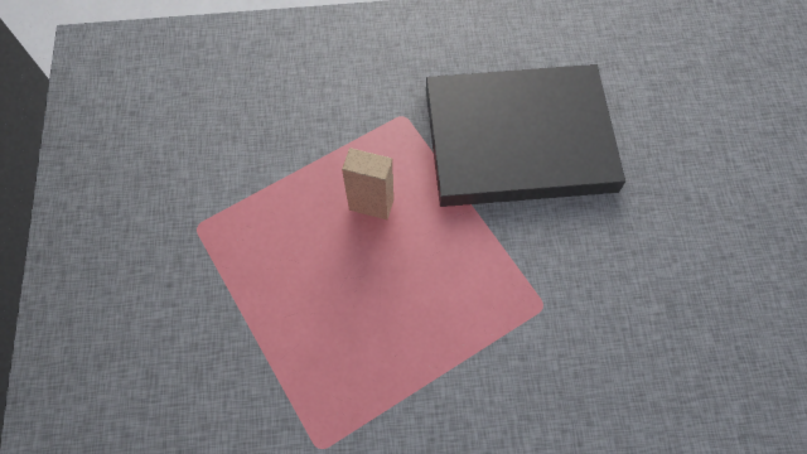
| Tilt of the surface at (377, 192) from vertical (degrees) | 0 |
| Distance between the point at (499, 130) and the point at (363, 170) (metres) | 0.21 |
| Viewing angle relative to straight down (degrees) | 24 |
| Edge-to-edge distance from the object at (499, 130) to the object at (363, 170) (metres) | 0.06 |
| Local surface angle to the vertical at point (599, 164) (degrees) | 90 |
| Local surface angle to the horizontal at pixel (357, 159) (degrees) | 0 |
